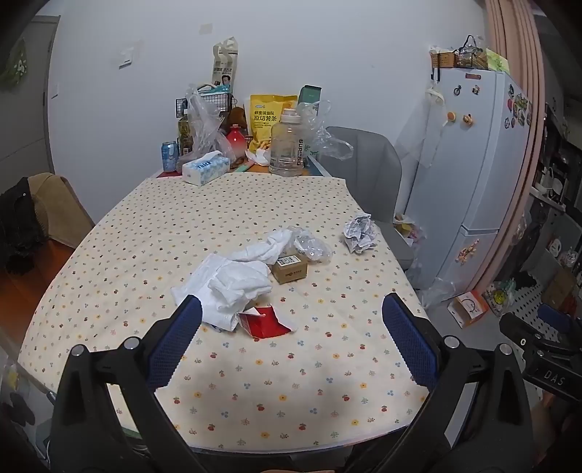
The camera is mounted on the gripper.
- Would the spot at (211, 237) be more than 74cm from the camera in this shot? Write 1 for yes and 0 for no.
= 0
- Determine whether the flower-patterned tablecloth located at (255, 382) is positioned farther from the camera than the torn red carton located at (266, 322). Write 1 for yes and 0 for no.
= 0
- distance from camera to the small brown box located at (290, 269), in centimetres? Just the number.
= 32.1
